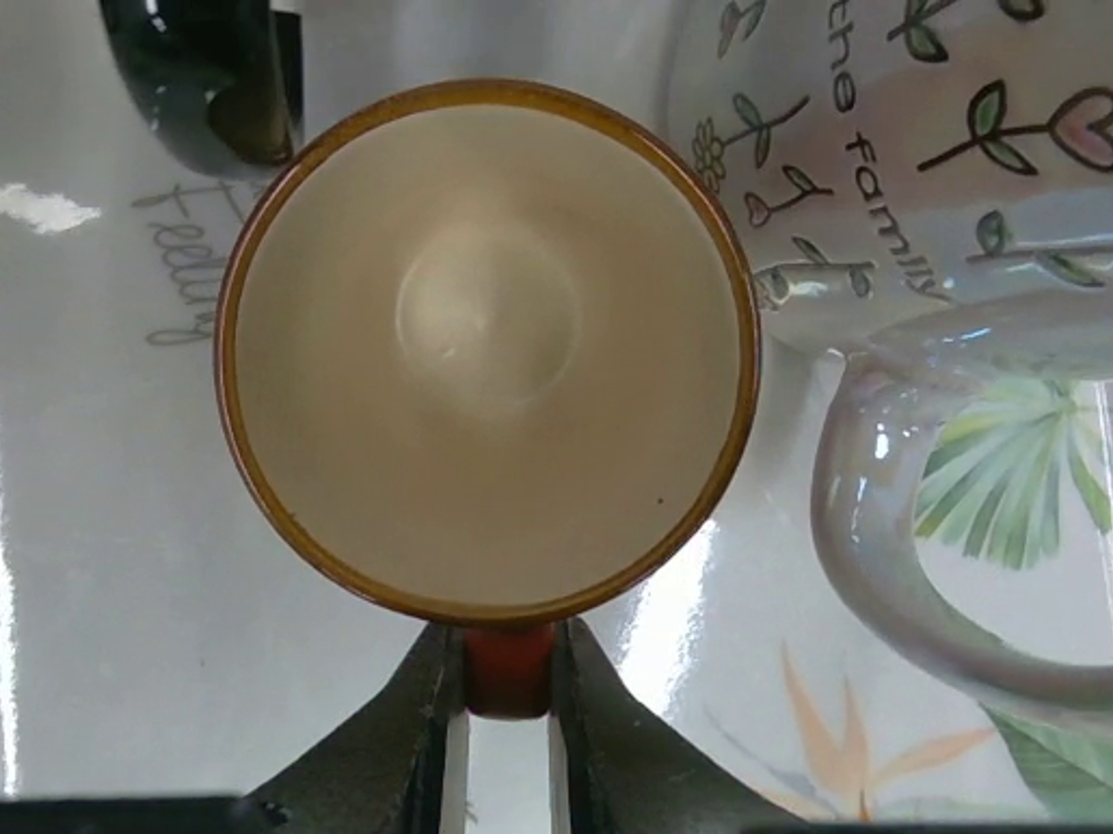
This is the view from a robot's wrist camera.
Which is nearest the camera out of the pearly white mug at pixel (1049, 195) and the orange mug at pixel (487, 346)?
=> the pearly white mug
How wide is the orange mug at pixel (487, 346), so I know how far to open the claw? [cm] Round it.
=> about 6 cm
